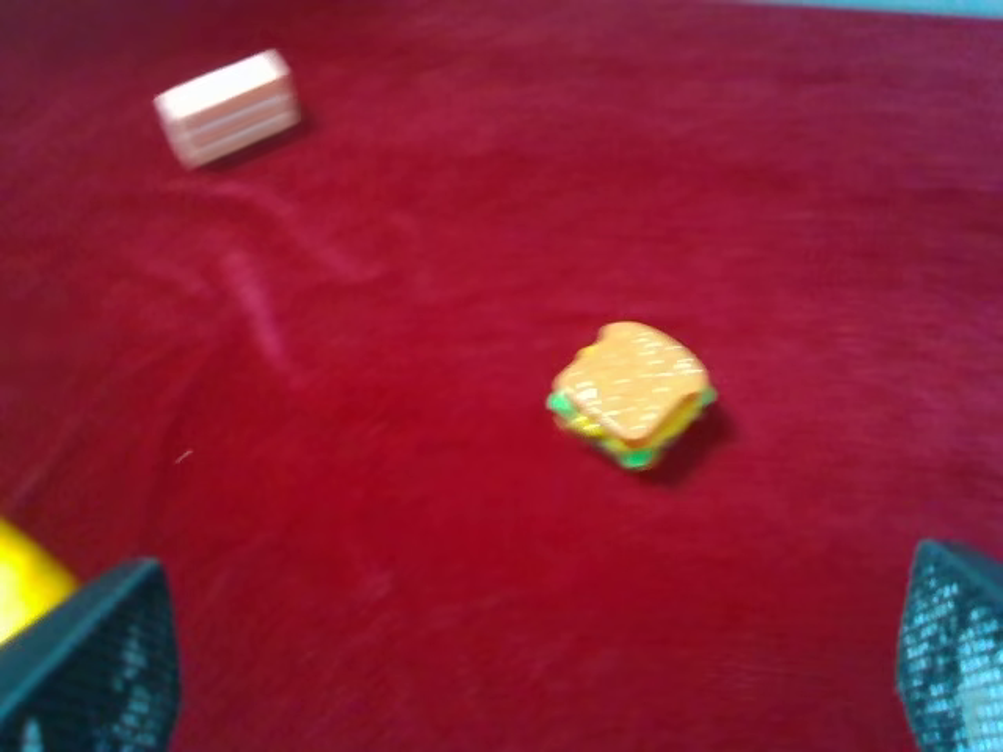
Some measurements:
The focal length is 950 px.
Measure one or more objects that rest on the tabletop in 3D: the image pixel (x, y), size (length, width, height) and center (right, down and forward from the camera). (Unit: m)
1. toy sandwich: [635, 390]; [0.056, 0.055, 0.030]; [0.057, 0.012, 0.418] m

